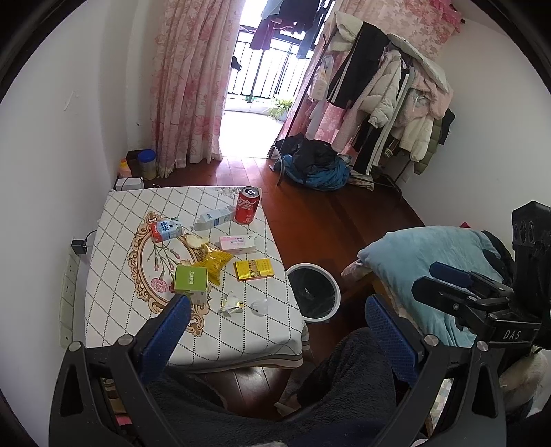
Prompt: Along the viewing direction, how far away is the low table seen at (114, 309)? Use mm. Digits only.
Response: 366

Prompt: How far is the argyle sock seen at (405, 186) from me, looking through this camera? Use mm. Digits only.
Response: No argyle sock in view.

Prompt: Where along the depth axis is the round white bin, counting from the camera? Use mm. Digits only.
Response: 898

